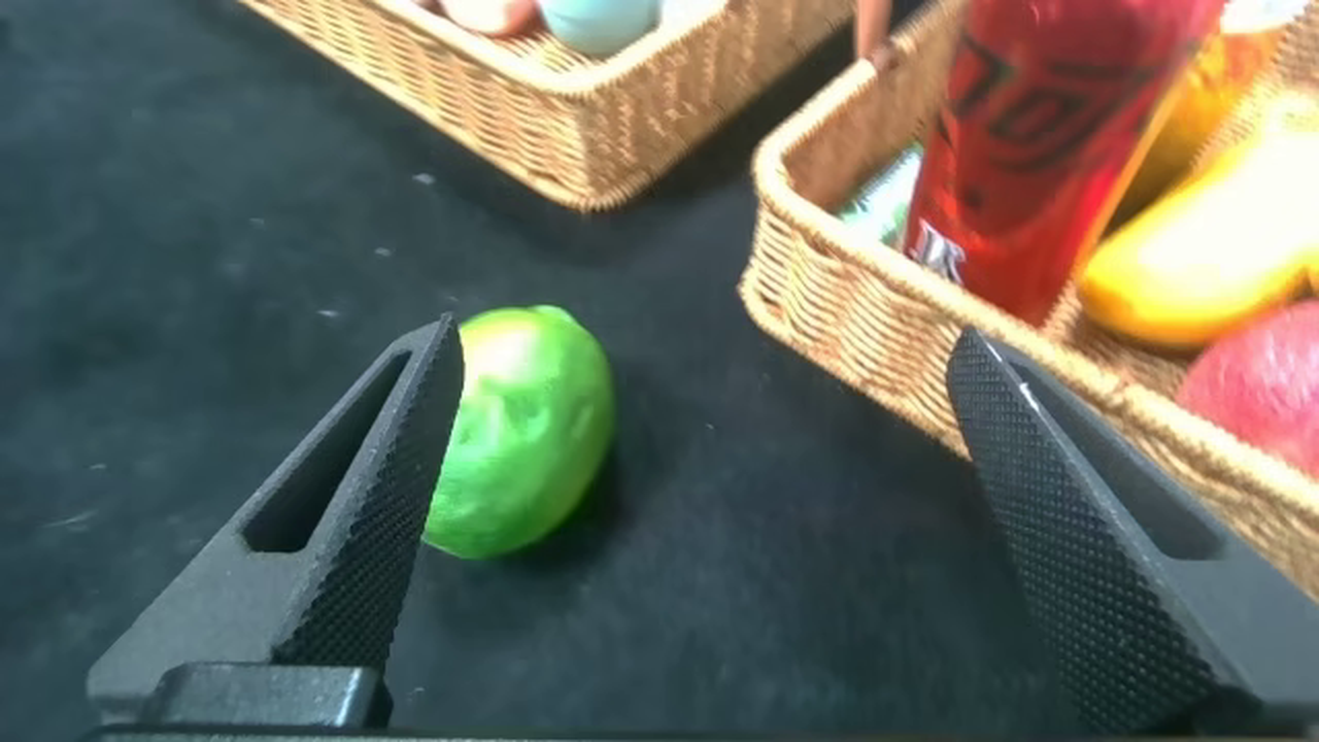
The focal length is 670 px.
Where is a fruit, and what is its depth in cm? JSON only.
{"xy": [518, 433], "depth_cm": 19.4}
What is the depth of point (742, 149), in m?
0.339
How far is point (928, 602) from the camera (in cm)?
21.6
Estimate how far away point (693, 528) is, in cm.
23.3
